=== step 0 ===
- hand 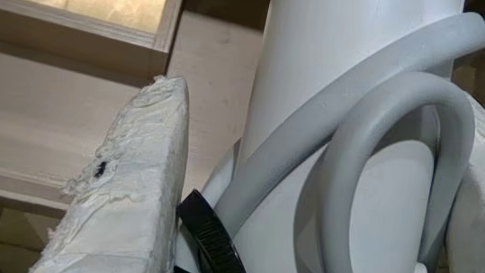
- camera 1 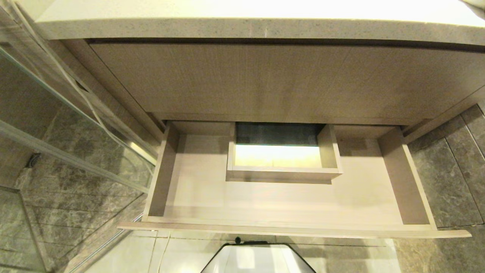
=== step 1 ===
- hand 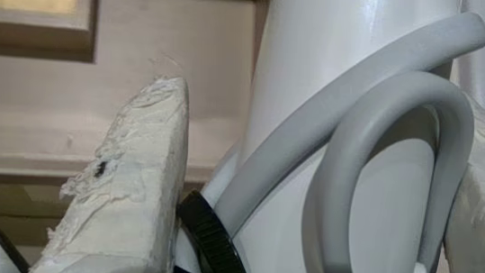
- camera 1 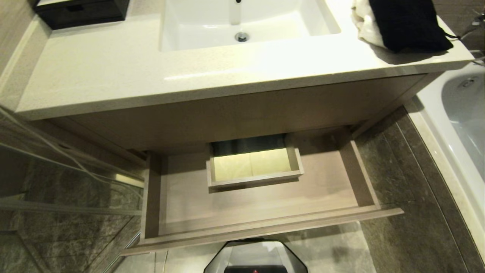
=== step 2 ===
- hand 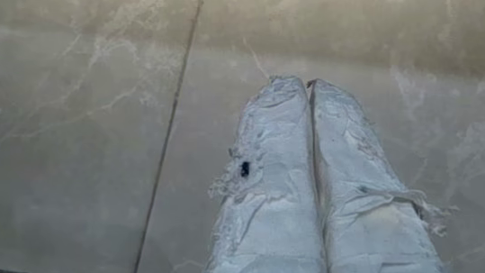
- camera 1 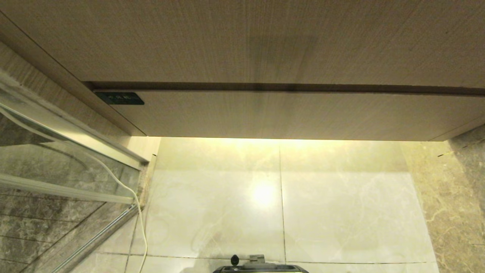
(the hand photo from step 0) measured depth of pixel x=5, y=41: 66.2 centimetres
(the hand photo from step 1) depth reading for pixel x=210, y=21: 81.9 centimetres
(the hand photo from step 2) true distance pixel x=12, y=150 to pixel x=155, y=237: 18.8 centimetres
